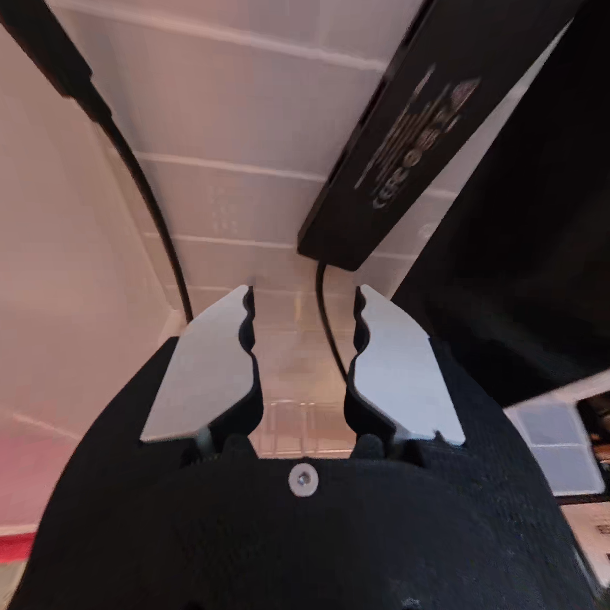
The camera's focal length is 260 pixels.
the slim black USB hub @ [396, 148] observed depth	79 mm.
the spot at pixel [451, 429]-the spot at pixel [343, 292] closer to camera	The spot at pixel [451, 429].
which farther the plug @ [66, 69] vs the spot at pixel [282, 444]	The spot at pixel [282, 444].
depth reading for the spot at pixel [524, 223]	75 mm.
the spot at pixel [245, 430] depth value	74 mm.
